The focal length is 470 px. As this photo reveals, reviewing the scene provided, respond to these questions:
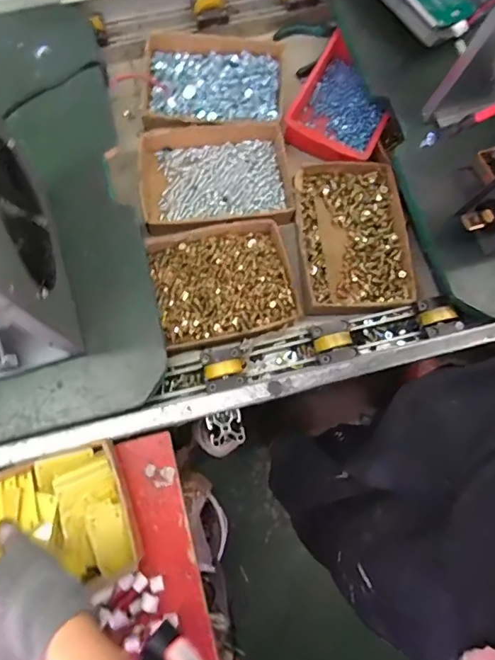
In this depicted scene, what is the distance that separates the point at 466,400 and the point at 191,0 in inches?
28.20

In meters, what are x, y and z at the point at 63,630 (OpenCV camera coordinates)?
(-0.136, 0.219, 0.343)

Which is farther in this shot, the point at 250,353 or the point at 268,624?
the point at 268,624

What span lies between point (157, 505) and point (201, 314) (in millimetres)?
244

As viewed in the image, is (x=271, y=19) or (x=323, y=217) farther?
(x=271, y=19)

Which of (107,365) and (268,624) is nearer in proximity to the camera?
(107,365)

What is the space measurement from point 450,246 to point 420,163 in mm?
122

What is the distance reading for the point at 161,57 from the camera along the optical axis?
717 mm

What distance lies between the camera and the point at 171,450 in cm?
56.1

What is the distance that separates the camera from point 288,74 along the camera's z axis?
745 millimetres

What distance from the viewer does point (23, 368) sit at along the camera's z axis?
21.10 inches

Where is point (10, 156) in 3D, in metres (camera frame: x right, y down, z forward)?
(-0.238, -0.175, 0.444)

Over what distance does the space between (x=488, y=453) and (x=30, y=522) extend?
1.441ft

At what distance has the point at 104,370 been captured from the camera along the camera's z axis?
0.54m

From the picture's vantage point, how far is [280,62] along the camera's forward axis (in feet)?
2.43

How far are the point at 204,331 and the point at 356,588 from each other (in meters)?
0.34

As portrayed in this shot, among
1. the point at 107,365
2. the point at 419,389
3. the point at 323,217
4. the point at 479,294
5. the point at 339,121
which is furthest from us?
the point at 339,121

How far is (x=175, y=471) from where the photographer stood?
0.55 meters

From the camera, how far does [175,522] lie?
54.6 cm

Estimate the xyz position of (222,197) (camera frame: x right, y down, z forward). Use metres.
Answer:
(-0.038, -0.199, 0.691)

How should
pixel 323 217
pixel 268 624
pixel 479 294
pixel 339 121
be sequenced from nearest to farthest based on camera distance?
1. pixel 479 294
2. pixel 323 217
3. pixel 339 121
4. pixel 268 624

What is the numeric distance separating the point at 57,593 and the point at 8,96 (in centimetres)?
60.9

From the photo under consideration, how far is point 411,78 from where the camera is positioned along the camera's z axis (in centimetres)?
65.9
